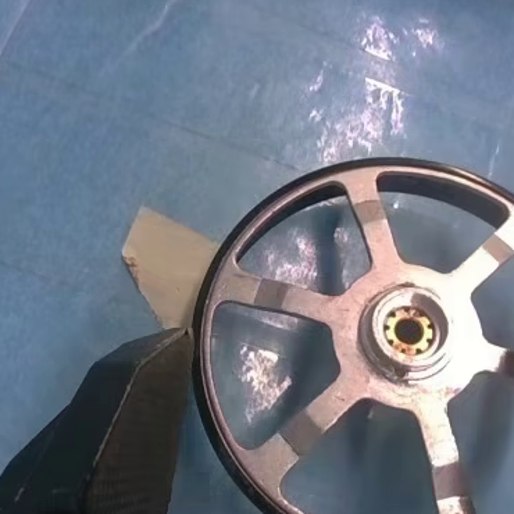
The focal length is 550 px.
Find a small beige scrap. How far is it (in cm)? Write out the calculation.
Pixel: (168, 260)
Edges: (149, 305), (178, 224)
Size in pixels = √((178 - 149)² + (305 - 224)²) = 86 px
True size ≈ 2.1 cm
Depth = focal length × true size / size in pixels = 550 × 2.1 / 86 = 13.4 cm
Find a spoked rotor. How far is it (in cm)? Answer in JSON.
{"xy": [403, 377], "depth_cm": 10.7}
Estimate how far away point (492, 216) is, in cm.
11.9
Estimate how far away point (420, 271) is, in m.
0.111
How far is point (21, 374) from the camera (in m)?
0.124
